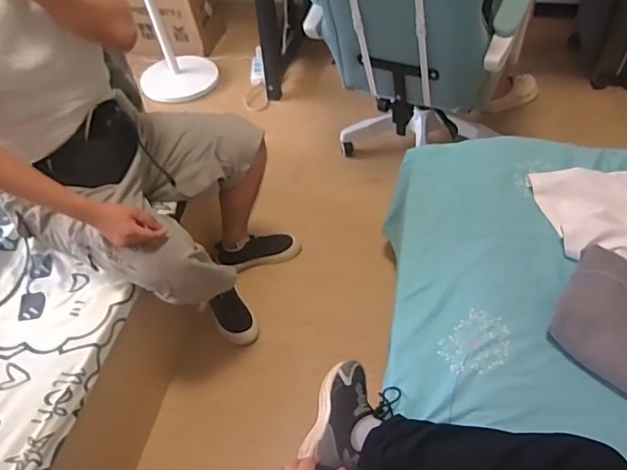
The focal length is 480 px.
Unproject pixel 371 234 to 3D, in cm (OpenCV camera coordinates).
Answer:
(20.4, 0.1, 164.8)

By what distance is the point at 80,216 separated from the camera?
1027 millimetres

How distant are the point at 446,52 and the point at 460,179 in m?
0.43

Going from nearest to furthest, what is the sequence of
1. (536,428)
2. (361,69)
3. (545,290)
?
(536,428) < (545,290) < (361,69)

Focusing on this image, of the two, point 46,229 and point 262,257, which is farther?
point 262,257

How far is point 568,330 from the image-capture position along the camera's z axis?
2.835 feet

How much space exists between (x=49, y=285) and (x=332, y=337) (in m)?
0.70

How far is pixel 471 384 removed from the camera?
33.40 inches

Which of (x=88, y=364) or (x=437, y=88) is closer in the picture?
(x=88, y=364)

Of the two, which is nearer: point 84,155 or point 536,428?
point 536,428

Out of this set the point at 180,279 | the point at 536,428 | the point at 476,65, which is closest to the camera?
the point at 536,428

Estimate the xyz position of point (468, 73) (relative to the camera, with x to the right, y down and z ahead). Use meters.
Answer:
(0.480, -0.490, 1.497)

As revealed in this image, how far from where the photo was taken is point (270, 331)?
1.47 m

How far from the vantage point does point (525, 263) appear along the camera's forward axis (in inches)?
41.56

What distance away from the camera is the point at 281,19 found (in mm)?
2592

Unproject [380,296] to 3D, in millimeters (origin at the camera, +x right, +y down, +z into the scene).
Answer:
(201, 185, 1405)

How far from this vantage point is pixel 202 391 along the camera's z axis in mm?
1367

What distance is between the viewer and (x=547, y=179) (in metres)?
1.19

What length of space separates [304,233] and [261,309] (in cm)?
35.3

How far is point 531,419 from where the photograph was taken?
2.607ft

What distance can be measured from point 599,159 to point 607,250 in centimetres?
40.9

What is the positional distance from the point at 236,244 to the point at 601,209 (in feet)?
3.48

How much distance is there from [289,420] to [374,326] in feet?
1.13
